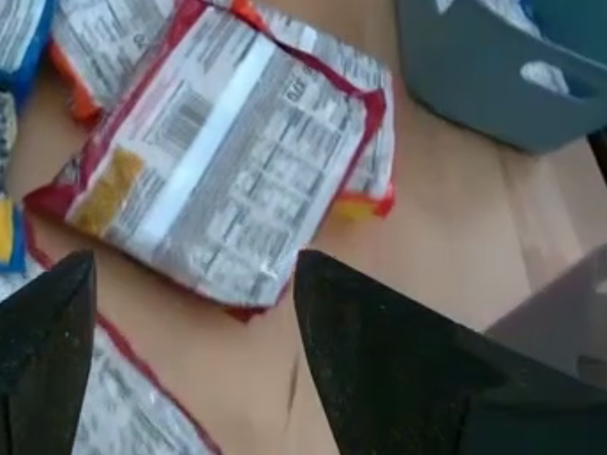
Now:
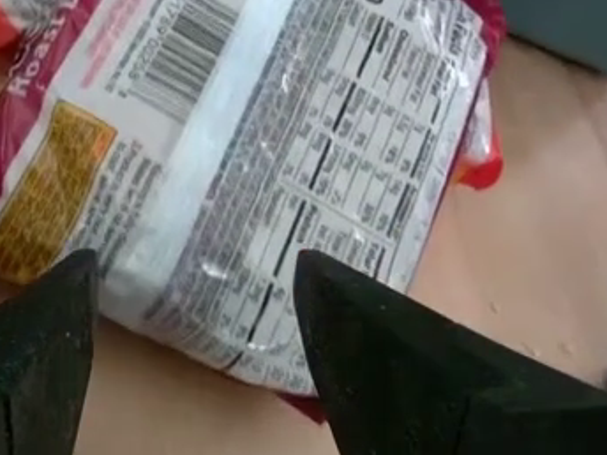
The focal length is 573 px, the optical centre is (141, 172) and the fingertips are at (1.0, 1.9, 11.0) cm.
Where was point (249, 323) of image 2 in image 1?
[206, 262]
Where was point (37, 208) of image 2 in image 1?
[103, 197]
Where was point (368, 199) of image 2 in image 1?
[281, 205]
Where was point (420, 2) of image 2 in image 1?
[323, 101]
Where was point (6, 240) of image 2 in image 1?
[87, 212]
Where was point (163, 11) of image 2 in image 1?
[174, 102]
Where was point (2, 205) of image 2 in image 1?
[86, 195]
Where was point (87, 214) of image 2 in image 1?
[127, 201]
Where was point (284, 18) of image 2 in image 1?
[240, 107]
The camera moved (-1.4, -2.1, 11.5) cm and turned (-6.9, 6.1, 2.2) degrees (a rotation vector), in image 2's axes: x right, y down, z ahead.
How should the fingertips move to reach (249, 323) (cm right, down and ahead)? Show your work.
Match in image 1: (206, 262)
Lens distortion: small
Corrected for the turn = (206, 262) rotated by (6.9, -6.1, -2.2) degrees = (146, 191)
Parallax in y = 191 - 323 = -132 px
Pixels from centre = 191 - 172 = 19 px
Depth = (focal length * move down - pixels from centre * move ahead) / parallax = (573 * (-2.1) - 19 * 11.5) / (-132) = (-1203.3 - 218.5) / (-132) = -1421.8 / (-132) = 10.8 cm
Right of the camera = (x - centre x) * depth / focal length = (249 - 141) * 10.8 / 573 = 2.0 cm
Down from the camera = (y - centre y) * depth / focal length = (323 - 172) * 10.8 / 573 = 2.8 cm
From the fingertips = (right, down, depth) - fingertips = (2.0, 2.8, 10.8) - (1.0, 1.9, 11.0) = (1.0, 0.9, -0.2) cm
Between the fingers? yes
